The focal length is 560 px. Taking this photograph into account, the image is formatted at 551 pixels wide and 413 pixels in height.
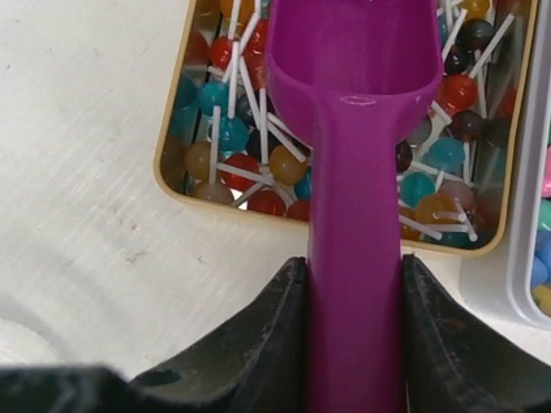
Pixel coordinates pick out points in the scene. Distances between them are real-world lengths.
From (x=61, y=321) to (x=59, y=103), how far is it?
3.34 inches

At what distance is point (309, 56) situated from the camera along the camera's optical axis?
0.611 ft

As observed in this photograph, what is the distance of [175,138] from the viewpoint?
194mm

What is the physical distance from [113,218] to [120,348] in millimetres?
50

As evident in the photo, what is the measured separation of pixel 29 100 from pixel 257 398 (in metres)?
0.204

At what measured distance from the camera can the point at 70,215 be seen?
23.1 centimetres

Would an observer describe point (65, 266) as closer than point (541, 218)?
No

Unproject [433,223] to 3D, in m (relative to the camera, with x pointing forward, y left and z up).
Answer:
(0.199, -0.058, -0.006)

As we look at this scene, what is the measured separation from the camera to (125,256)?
228 millimetres

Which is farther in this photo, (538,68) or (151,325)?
(151,325)

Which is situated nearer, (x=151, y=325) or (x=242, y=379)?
(x=242, y=379)

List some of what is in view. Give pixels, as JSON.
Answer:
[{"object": "magenta scoop", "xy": [347, 81]}]

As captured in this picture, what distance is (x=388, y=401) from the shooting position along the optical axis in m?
0.109

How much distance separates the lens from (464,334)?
0.299ft

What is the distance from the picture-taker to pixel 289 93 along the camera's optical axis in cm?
16.4

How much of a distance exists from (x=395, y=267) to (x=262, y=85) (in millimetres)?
110

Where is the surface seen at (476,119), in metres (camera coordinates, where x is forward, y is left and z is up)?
(0.213, -0.079, 0.035)

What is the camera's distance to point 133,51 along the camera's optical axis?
0.238 m
